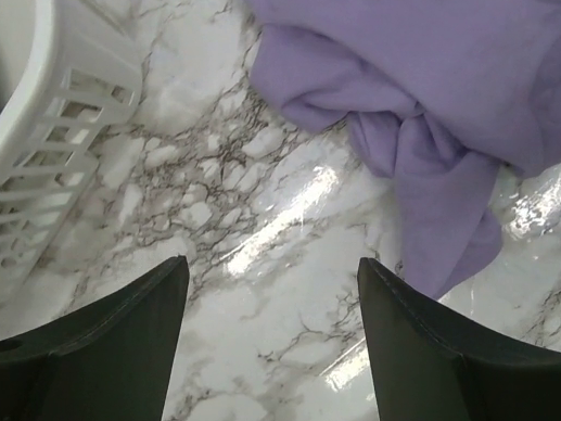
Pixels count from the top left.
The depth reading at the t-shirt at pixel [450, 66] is 31 centimeters.
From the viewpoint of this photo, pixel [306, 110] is 36 centimeters away.
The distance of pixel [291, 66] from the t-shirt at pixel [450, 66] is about 13 centimeters.
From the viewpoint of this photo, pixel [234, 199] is 40 centimeters away.
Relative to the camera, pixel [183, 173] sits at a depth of 41 centimeters.
